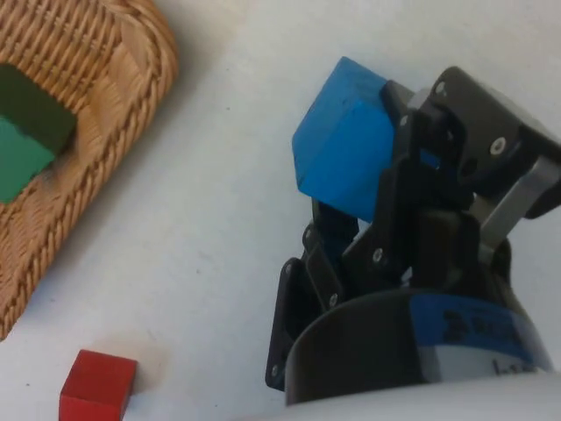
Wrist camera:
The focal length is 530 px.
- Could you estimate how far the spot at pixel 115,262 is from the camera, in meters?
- 0.408 m
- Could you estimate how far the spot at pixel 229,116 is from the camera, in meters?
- 0.340 m
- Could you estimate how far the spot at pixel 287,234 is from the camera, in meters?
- 0.389 m
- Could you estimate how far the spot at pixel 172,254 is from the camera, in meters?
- 0.402 m
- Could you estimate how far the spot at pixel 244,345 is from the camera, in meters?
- 0.452 m
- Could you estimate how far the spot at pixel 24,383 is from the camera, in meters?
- 0.489 m
